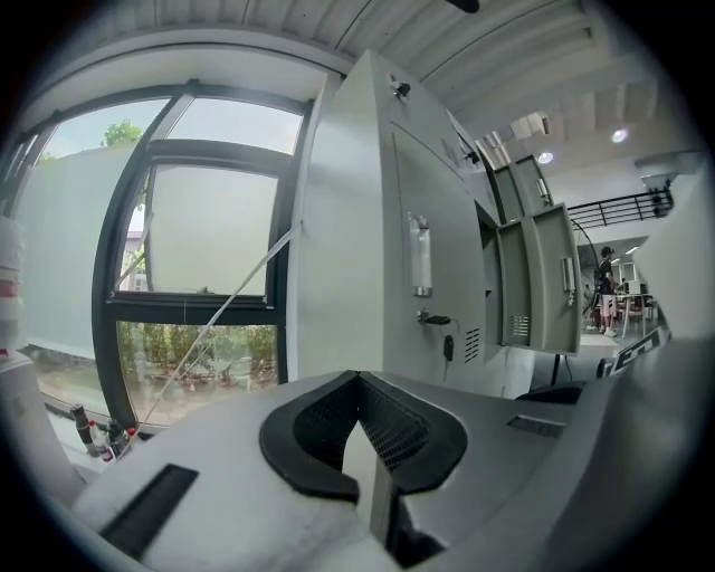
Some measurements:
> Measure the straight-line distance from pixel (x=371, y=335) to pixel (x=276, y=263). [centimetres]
71.5 cm
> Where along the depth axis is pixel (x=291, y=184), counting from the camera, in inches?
31.6 in
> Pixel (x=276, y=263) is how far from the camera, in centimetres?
74.8 cm
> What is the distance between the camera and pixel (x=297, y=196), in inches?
29.9 in
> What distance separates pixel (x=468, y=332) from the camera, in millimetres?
277 mm
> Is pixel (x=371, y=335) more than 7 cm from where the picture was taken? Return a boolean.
true
